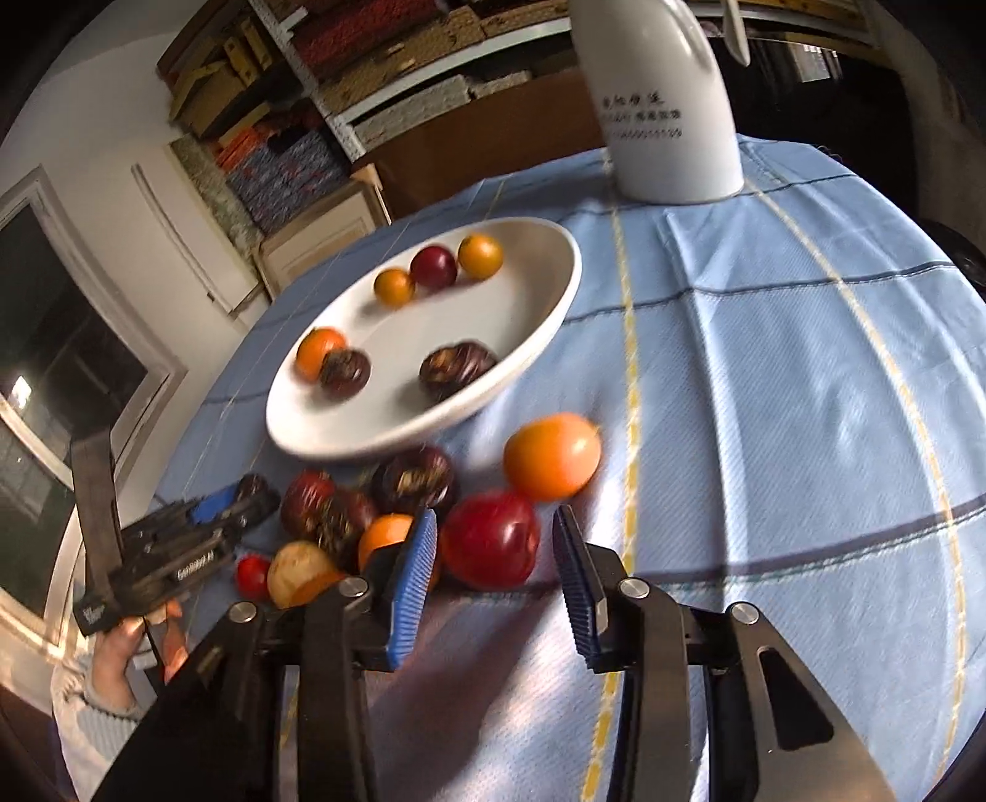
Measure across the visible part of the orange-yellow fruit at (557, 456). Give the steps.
True size ≈ 4.0 cm
Edge pixels: (505, 474), (600, 442)
Size in the image = sqrt((600 - 505)^2 + (474 - 442)^2) = 100 px
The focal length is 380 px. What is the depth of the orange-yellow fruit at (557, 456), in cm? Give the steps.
Distance from the camera = focal length * true size / size in the image = 380 * 4.0 / 100 = 15.2 cm
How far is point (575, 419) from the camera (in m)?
0.148
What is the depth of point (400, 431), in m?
0.168
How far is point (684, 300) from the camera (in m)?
0.201
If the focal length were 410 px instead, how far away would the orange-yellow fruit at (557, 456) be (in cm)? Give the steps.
Distance from the camera = focal length * true size / size in the image = 410 * 4.0 / 100 = 16.4 cm
